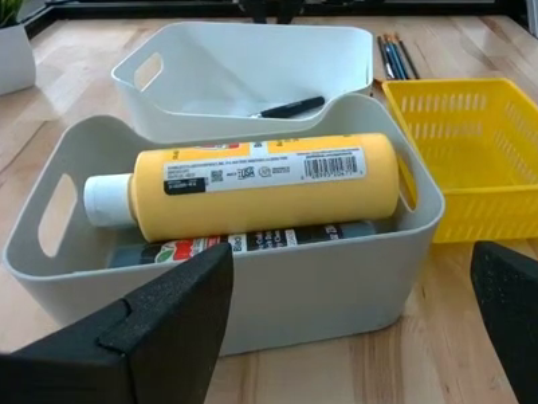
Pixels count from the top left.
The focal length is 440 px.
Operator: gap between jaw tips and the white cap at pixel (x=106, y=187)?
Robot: 16.8 centimeters
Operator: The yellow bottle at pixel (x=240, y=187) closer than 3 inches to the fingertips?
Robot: No
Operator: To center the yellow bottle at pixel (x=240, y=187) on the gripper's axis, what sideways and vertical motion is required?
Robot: 4.8 centimeters to the left / 2.1 centimeters down
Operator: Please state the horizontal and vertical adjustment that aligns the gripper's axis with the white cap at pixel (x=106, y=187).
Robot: 12.0 centimeters to the left / 2.3 centimeters down
